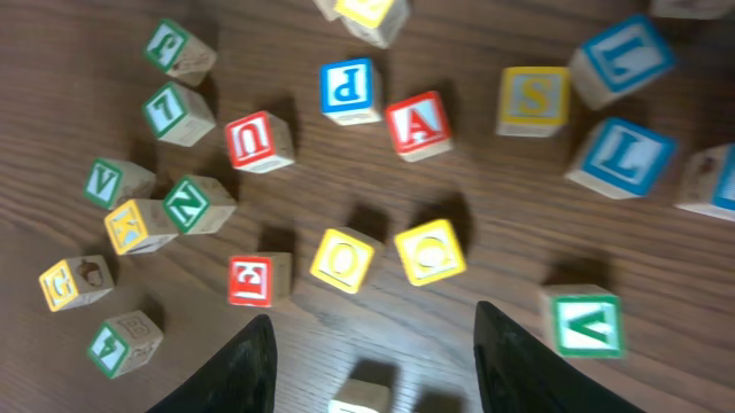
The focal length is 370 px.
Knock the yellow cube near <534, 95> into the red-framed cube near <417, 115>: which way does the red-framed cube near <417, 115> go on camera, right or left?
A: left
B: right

A

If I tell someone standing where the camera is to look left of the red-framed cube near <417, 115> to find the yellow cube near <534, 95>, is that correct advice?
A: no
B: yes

A

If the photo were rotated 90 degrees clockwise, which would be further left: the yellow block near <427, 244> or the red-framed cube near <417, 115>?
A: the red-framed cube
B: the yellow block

B

